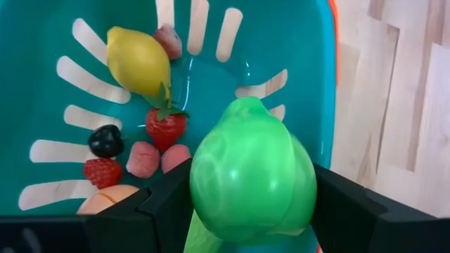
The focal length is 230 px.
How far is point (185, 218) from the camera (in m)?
0.085
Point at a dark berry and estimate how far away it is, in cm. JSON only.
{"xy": [106, 141], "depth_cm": 16.7}
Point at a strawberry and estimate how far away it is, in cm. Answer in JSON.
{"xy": [165, 130], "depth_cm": 16.9}
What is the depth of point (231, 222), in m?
0.074
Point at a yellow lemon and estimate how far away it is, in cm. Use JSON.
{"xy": [137, 59], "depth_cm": 15.4}
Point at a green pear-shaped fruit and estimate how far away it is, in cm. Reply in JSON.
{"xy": [249, 176], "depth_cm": 7.3}
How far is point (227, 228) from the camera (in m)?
0.076
